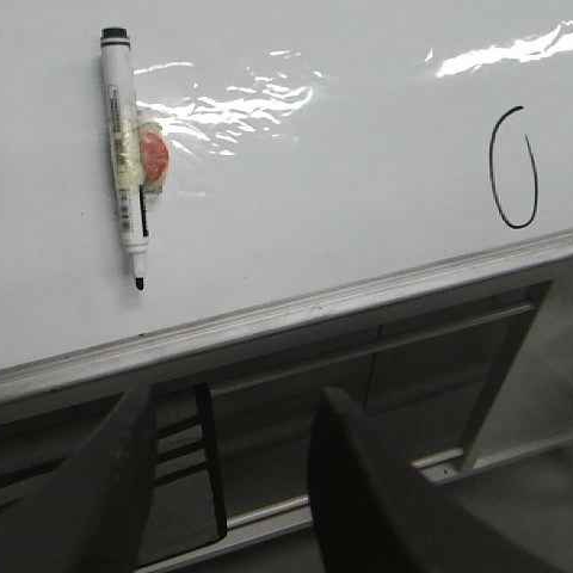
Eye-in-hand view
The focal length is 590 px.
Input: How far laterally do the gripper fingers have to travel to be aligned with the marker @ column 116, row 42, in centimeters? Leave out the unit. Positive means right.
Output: -5.5
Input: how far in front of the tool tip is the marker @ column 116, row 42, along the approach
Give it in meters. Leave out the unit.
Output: 0.214
